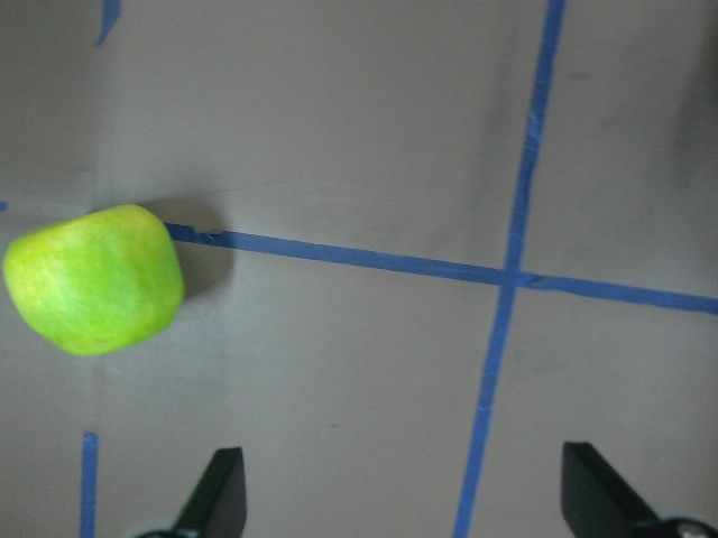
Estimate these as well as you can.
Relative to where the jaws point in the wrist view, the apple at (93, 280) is 41 mm up.
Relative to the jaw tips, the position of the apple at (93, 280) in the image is higher.
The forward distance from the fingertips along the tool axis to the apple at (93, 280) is 99 mm.
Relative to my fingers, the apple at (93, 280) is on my left.
